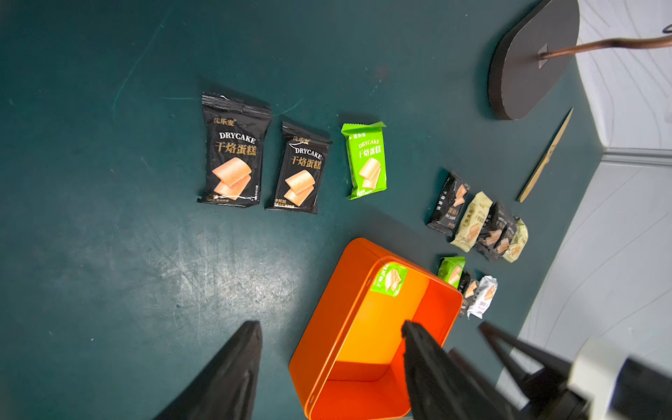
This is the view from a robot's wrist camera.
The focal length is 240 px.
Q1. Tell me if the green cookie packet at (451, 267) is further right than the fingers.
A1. yes

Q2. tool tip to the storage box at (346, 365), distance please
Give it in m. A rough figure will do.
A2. 0.28 meters

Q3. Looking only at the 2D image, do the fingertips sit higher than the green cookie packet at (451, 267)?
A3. no

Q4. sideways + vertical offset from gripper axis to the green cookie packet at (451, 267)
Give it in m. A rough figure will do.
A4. right 0.19 meters, then down 0.16 meters

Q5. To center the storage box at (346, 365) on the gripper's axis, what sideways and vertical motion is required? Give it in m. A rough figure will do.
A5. right 0.02 meters, then down 0.25 meters

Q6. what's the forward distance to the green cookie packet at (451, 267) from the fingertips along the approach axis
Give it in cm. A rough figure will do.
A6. 23 centimeters

